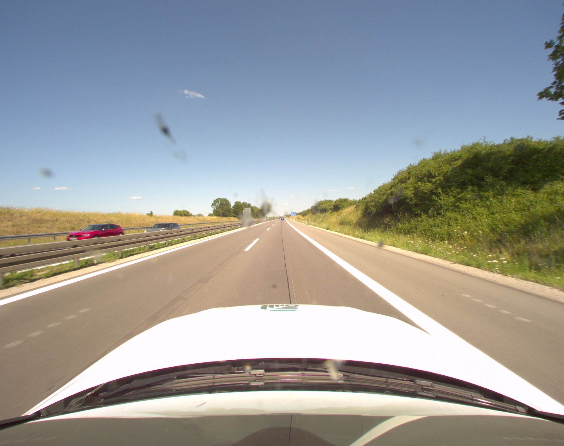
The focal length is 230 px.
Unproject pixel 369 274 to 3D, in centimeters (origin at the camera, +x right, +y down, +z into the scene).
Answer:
(229, 134, 625)

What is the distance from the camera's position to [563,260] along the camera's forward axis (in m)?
6.58

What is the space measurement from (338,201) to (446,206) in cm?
3337

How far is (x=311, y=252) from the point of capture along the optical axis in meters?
10.2

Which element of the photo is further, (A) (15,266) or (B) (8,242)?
(B) (8,242)

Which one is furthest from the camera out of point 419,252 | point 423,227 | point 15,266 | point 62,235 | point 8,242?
point 62,235

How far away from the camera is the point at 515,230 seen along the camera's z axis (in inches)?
363

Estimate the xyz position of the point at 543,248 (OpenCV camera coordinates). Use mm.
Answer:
(8102, 771, 7480)

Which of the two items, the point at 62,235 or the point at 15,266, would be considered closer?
the point at 15,266

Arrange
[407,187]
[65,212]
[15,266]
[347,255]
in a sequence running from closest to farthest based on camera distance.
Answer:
1. [15,266]
2. [347,255]
3. [407,187]
4. [65,212]

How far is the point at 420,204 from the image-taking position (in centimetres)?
1551

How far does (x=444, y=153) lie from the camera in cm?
1882

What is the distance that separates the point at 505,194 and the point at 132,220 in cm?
4389

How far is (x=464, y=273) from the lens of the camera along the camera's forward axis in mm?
6303

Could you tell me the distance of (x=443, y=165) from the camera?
1512 cm

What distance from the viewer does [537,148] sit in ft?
42.3

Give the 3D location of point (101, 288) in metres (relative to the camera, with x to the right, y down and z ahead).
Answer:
(-4.09, 1.47, 5.21)

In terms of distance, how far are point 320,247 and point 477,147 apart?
47.5ft

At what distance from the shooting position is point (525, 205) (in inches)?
387

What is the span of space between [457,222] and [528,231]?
3.44 meters

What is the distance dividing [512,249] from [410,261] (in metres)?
3.66

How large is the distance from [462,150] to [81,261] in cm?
2130

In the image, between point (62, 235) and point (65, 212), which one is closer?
point (62, 235)
